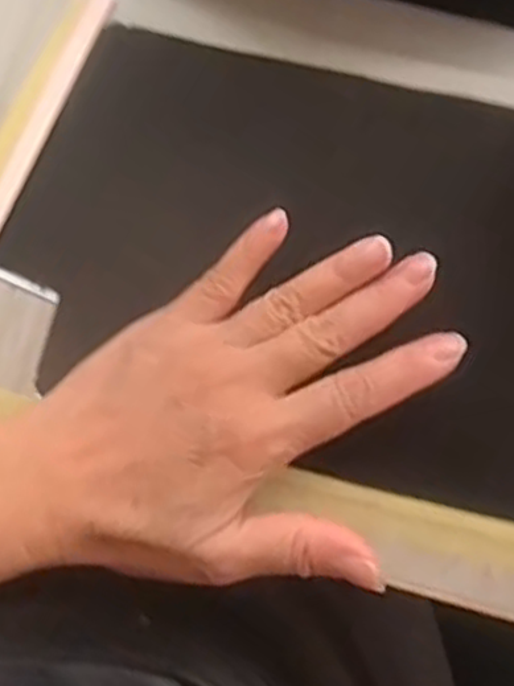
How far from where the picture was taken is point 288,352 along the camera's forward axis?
34.1 cm

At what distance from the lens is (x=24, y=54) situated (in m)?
0.380

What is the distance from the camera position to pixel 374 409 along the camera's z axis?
0.343 meters

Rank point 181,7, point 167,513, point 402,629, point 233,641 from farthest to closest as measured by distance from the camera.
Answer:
point 402,629, point 233,641, point 181,7, point 167,513

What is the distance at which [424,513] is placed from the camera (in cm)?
36.9

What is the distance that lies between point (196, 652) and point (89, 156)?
9.63 inches

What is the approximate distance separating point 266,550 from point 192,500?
0.105 feet

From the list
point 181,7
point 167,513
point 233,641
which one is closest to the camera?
point 167,513

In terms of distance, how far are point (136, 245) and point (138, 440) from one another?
0.582 feet

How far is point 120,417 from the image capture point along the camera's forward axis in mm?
336

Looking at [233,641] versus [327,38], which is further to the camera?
[233,641]

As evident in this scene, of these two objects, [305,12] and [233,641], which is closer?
[305,12]

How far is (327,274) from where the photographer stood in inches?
13.81

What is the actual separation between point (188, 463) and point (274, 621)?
0.512ft

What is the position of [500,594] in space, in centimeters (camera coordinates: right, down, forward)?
(9.4, 9.4, 36.9)

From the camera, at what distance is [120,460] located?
331 millimetres

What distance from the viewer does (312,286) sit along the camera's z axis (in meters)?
0.351

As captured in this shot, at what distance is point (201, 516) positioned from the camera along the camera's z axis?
1.090 ft

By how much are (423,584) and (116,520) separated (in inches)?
5.01

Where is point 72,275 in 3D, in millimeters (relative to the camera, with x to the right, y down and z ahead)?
(-101, -37, 470)

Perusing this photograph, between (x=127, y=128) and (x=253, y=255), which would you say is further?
(x=127, y=128)

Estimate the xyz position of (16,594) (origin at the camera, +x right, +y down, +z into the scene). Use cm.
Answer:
(-11.0, 11.1, 42.1)

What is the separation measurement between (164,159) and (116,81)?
5.4 centimetres
